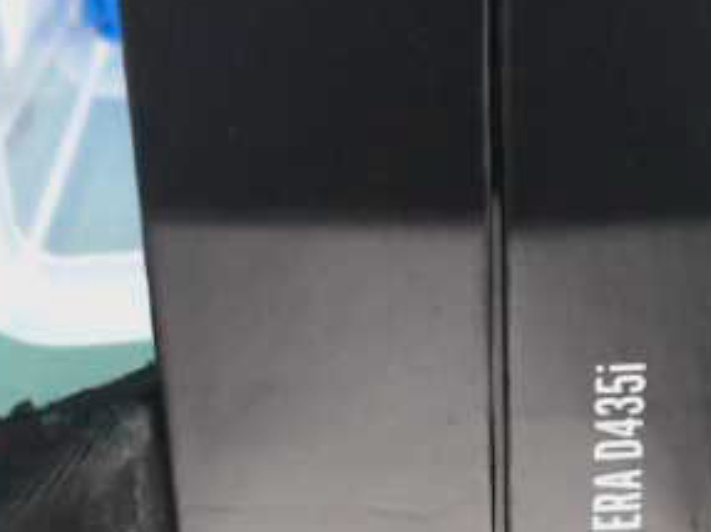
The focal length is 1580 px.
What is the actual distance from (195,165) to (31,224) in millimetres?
183

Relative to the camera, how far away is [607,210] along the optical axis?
5.63 inches

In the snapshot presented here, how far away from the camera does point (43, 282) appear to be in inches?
12.32

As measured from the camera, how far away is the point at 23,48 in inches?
13.24

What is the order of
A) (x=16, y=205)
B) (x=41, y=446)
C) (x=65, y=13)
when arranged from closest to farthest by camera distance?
(x=41, y=446), (x=16, y=205), (x=65, y=13)

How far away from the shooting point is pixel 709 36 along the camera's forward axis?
0.451 feet

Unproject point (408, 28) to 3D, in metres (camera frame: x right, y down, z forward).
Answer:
(0.005, -0.021, 0.138)

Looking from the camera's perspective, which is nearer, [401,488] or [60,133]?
[401,488]

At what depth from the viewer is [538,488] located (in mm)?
152

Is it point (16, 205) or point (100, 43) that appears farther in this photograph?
point (100, 43)

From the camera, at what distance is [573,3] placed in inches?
5.39

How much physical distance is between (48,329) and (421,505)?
175mm

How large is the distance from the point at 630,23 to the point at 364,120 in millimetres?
25

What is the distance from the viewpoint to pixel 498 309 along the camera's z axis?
0.146 metres

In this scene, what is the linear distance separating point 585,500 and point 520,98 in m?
0.041

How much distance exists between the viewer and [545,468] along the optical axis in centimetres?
15.2

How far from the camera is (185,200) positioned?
14.3cm

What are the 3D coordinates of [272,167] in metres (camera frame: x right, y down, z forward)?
(-0.007, -0.009, 0.142)

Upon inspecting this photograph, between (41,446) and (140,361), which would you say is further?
(140,361)

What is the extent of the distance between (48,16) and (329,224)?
0.239 metres

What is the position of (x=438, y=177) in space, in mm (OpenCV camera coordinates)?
(7, -8, 142)

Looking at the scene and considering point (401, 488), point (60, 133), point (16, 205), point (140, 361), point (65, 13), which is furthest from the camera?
point (140, 361)
